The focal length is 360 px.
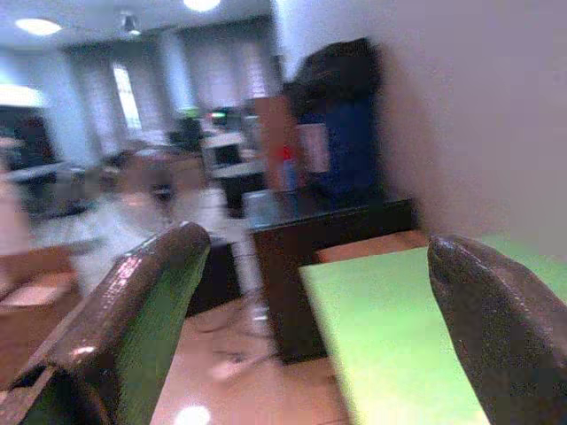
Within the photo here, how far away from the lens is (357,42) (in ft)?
3.358

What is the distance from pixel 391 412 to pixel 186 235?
413mm

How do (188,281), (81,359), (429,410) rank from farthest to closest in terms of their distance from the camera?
1. (429,410)
2. (188,281)
3. (81,359)

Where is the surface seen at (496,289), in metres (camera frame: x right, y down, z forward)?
(0.043, 0.015, 0.073)

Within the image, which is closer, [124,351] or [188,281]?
[124,351]

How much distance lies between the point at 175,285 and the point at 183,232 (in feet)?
0.053

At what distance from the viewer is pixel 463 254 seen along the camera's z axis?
85mm

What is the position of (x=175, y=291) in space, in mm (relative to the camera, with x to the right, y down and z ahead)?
(-24, 17, 81)

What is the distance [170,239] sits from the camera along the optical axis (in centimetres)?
8.6

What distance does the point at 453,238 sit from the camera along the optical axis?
9.4cm

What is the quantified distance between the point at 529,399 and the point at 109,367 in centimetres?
7.4

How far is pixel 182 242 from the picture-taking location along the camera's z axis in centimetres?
8.8

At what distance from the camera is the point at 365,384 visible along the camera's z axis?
17.85 inches

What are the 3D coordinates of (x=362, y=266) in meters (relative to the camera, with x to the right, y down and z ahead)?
(0.164, 0.109, 0.764)

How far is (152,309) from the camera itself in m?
0.071

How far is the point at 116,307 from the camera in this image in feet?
0.210

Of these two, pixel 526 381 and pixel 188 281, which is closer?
pixel 526 381

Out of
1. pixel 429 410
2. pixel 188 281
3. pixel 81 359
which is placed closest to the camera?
pixel 81 359

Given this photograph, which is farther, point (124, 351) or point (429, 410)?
point (429, 410)

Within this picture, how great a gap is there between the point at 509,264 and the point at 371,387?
42.7 cm

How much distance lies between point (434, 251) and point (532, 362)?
0.129 ft

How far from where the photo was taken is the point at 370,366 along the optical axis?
481mm
